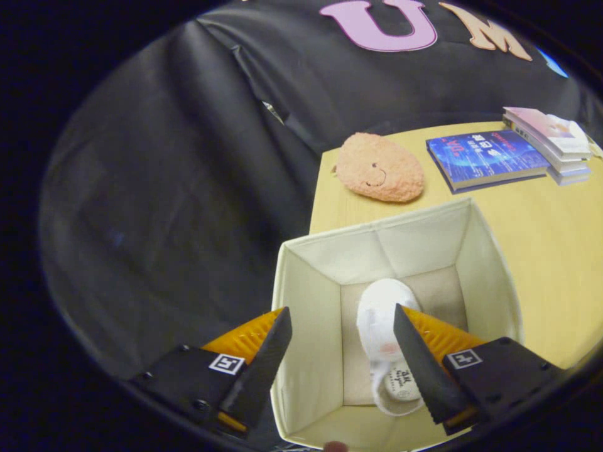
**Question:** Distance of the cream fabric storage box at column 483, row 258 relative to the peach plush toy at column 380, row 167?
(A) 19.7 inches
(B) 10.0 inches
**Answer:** (B) 10.0 inches

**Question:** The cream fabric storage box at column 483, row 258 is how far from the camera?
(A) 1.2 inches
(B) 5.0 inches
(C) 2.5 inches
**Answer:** (B) 5.0 inches

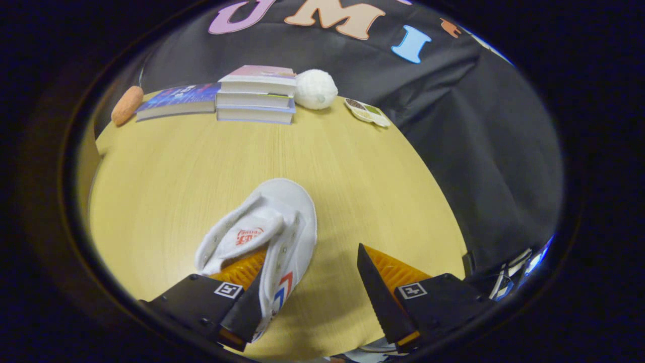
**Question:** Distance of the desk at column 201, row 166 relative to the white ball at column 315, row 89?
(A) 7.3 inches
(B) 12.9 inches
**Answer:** (B) 12.9 inches

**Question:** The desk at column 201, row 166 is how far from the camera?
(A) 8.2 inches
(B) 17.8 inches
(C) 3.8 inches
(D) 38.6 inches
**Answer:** (A) 8.2 inches

